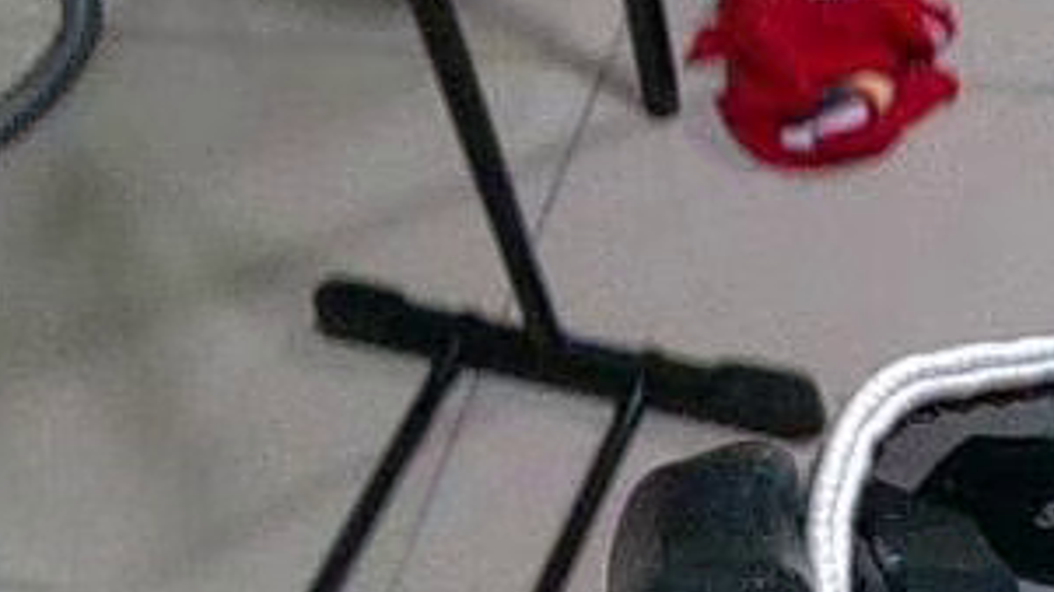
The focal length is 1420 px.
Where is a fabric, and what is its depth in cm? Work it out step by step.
Location: (828, 43)
Edges: (695, 59), (933, 59)
Apparent size = 933 - 695 = 238 px
Actual size: about 19.9 cm
Depth = focal length * actual size / apparent size = 1420 * 19.9 / 238 = 118.7 cm
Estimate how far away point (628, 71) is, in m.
1.213
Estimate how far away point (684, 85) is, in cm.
118.8
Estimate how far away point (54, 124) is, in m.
1.293
